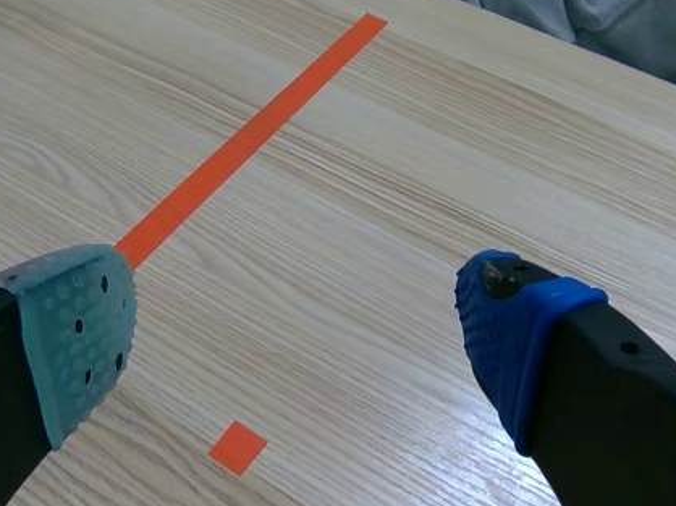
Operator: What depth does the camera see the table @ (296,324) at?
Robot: Approx. 33.3 cm
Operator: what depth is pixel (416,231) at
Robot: Approx. 37.4 cm
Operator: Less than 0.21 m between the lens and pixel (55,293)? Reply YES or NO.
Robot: YES
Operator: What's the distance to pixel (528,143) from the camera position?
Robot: Approx. 42.3 cm
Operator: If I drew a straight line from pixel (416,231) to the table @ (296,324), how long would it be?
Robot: Approx. 9.3 cm
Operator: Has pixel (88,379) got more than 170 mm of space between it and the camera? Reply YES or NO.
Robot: NO
